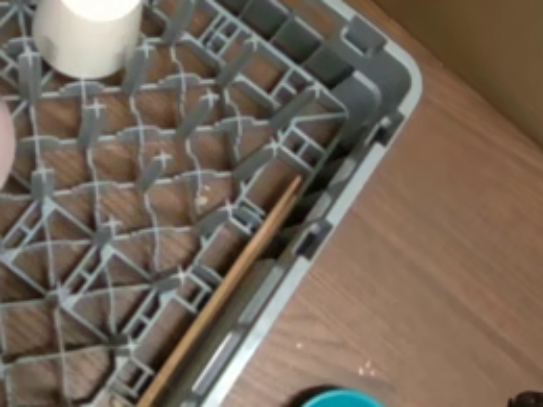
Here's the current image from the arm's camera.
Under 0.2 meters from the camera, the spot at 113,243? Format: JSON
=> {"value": false}
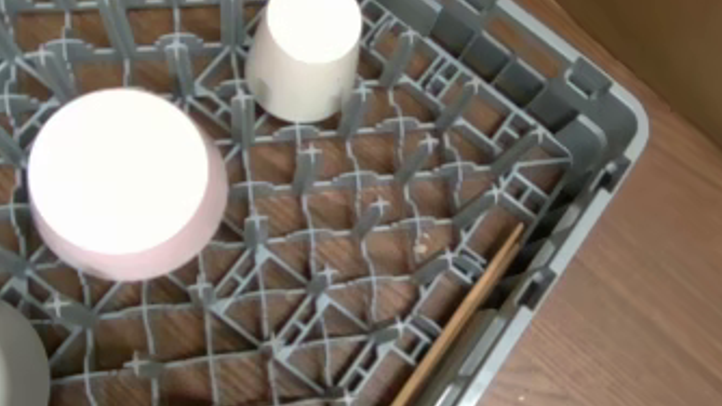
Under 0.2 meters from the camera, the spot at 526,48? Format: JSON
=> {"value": false}
